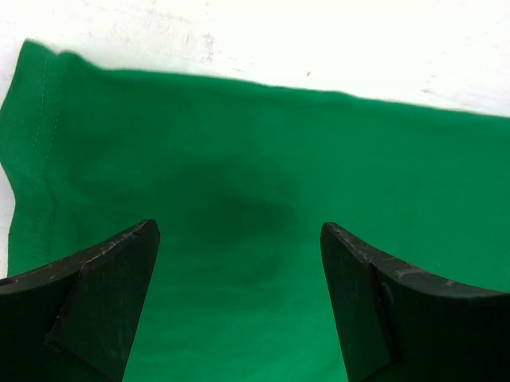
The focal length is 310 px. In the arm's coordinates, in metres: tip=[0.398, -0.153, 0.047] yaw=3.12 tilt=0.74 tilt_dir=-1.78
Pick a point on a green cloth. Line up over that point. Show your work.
Green cloth: pixel (240, 167)
Spot straight below the gripper: (230, 214)
Error right in the picture ≈ 0.005 m
Error up in the picture ≈ 0.026 m
Picture right, in the arm's axes = (cos(yaw), sin(yaw)) = (cos(3.12), sin(3.12)) = (-1.000, 0.022)
Picture up, in the arm's axes = (-sin(yaw), cos(yaw)) = (-0.022, -1.000)
Move = error right × picture right + error up × picture up = 0.005 × (-1.000, 0.022) + 0.026 × (-0.022, -1.000) = (-0.006, -0.026) m
New position = tip + move = (0.398, -0.153) + (-0.006, -0.026) = (0.392, -0.179) m
Length of the move = √((-0.006)² + (-0.026)²) = 0.027 m
Lined up to begin with (within 0.02 m)? 0.027 ≥ 0.02, so no
